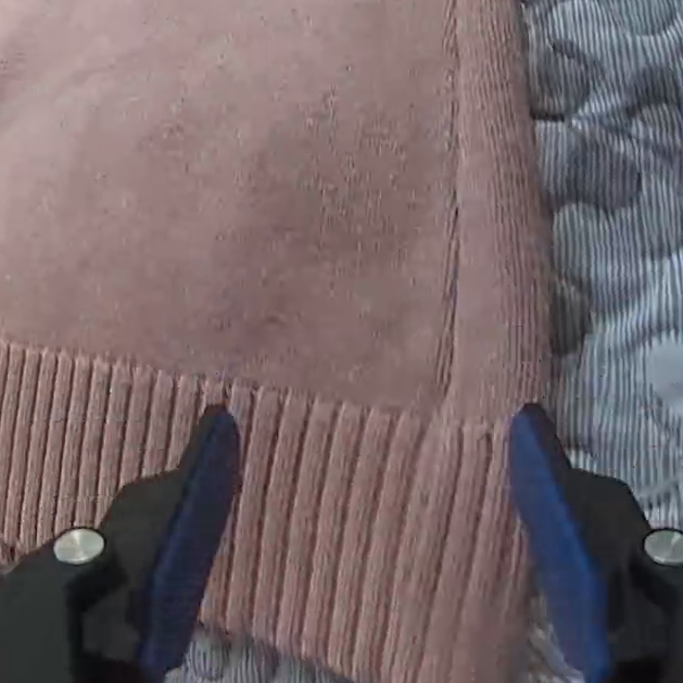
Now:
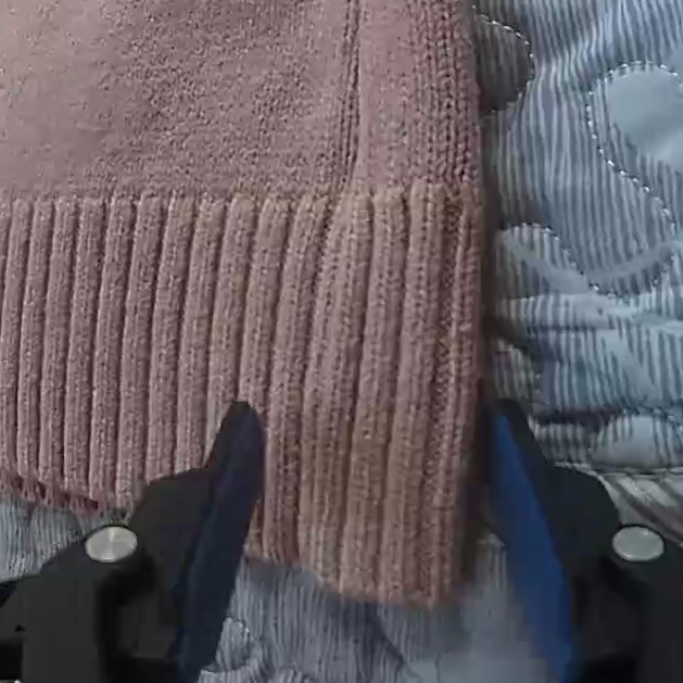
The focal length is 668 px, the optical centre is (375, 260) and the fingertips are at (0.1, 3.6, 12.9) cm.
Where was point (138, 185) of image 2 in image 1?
[257, 379]
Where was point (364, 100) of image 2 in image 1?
[459, 347]
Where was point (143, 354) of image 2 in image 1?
[258, 516]
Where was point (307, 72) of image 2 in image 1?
[410, 309]
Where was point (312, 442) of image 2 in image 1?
[400, 599]
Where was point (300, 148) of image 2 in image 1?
[401, 372]
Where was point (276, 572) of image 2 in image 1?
out of view
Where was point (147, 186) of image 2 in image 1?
[265, 381]
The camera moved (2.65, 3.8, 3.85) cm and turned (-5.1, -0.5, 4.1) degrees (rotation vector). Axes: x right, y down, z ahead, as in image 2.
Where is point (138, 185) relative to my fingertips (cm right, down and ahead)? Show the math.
Same point in image 1: (257, 379)
Lens distortion: small
Corrected for the turn = (257, 379) rotated by (5.1, 0.5, -4.1) degrees = (271, 326)
Parallax in y = 326 - 185 = 141 px
Pixels from centre = 326 - 260 = 66 px
Depth = (focal length * move down - pixels from centre * move ahead) / parallax = (668 * 3.8 - 66 * 3.85) / 141 = (2538.4 - 254.1) / 141 = 2284.3 / 141 = 16.2 cm
Right of the camera ≈ -6.0 cm
Down from the camera ≈ -1.9 cm
From the fingertips = (right, down, depth) - fingertips = (-6.0, -1.9, 16.2) - (0.1, 3.6, 12.9) = (-6.1, -5.5, 3.3) cm
Between the fingers? no
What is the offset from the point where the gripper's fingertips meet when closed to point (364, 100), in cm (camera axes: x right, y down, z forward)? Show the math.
Same point in image 1: (459, 347)
Lens distortion: small
Corrected for the turn = (459, 347) rotated by (5.1, 0.5, -4.1) degrees = (468, 281)
Parallax in y = 281 - 100 = 181 px
Pixels from centre = 281 - 260 = 21 px
Depth = (focal length * move down - pixels from centre * move ahead) / parallax = (668 * 3.8 - 21 * 3.85) / 181 = (2538.4 - 80.85) / 181 = 2457.55 / 181 = 13.6 cm
Right of the camera = (x - centre x) * depth / focal length = (364 - 375) * 13.6 / 668 = -0.2 cm
Down from the camera = (y - centre y) * depth / focal length = (100 - 260) * 13.6 / 668 = -3.3 cm
From the fingertips = (right, down, depth) - fingertips = (-0.2, -3.3, 13.6) - (0.1, 3.6, 12.9) = (-0.3, -6.9, 0.7) cm
Between the fingers? no
